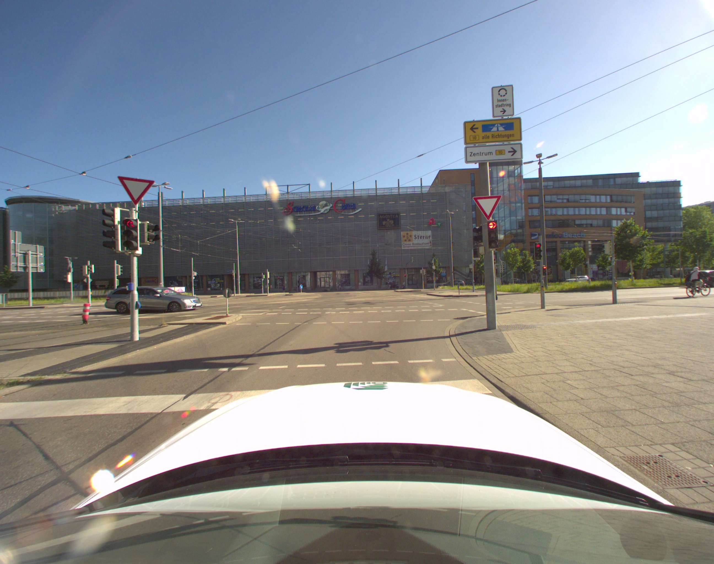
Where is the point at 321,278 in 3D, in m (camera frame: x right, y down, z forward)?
(-9.89, -0.38, 65.97)

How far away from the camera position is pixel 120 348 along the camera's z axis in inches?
248

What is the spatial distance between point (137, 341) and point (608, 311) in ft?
52.1

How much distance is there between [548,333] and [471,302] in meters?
10.2

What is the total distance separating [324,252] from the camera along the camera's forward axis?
63497 millimetres

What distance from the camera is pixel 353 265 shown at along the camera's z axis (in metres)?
62.9

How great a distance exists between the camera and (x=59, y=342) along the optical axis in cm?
712

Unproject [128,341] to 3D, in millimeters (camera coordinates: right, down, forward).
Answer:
(-6156, 1580, 7043)

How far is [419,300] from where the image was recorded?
1959 centimetres

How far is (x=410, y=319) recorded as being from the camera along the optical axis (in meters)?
10.6

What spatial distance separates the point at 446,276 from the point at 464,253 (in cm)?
740

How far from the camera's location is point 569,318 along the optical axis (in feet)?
29.2

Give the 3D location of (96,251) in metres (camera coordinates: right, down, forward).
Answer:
(-65.84, -6.99, 66.31)

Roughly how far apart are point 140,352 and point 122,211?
12.6 ft

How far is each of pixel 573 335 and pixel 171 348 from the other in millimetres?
9574

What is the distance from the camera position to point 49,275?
67.2 meters

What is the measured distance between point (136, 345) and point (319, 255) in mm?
57495

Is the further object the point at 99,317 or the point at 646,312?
the point at 99,317

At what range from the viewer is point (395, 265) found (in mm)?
62463

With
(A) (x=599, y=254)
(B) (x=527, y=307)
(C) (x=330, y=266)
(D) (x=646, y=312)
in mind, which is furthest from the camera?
(A) (x=599, y=254)

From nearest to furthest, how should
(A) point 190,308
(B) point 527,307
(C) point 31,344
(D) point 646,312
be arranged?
1. (C) point 31,344
2. (D) point 646,312
3. (B) point 527,307
4. (A) point 190,308

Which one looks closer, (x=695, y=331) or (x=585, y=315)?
(x=695, y=331)

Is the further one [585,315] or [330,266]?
[330,266]
